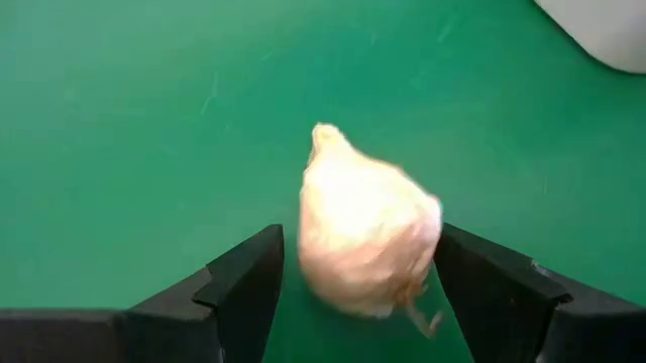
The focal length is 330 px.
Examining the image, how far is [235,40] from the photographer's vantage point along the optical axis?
0.151 metres

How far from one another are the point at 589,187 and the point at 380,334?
0.105m

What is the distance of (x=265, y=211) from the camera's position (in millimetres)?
124

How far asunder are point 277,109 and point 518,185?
0.104m

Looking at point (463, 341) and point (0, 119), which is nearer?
point (463, 341)

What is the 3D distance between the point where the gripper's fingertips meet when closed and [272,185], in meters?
0.040

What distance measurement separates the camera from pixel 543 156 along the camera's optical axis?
136 millimetres

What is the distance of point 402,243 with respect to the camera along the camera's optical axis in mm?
88

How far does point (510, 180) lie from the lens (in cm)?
13.2

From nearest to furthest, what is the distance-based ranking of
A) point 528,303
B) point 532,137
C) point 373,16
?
1. point 528,303
2. point 532,137
3. point 373,16

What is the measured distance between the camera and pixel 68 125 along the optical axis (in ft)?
0.437

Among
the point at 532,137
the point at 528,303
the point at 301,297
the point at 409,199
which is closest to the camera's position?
the point at 528,303

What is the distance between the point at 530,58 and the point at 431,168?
7.9 centimetres

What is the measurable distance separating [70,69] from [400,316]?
17.2 cm

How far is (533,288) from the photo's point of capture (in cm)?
6.2

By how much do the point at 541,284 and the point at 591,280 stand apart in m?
0.081

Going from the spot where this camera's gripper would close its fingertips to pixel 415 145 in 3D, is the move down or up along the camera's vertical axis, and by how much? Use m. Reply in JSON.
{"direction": "up", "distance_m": 0.035}

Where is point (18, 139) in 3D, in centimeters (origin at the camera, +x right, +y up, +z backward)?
(-12.4, 1.8, -13.0)

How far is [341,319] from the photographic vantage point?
112 millimetres

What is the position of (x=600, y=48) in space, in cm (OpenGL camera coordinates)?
(12.1, 6.0, -14.2)

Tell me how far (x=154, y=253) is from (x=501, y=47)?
0.576ft

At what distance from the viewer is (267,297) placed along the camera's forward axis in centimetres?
8.9

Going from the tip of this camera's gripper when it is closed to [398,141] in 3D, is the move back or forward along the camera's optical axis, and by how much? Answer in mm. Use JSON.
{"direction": "forward", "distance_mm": 26}

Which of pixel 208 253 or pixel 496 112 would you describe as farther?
pixel 496 112

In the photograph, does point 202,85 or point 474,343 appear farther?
point 202,85

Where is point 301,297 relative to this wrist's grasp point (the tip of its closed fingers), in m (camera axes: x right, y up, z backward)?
(-0.019, -0.020, -0.004)

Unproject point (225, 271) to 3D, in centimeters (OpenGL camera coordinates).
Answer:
(-2.2, -1.9, -7.1)
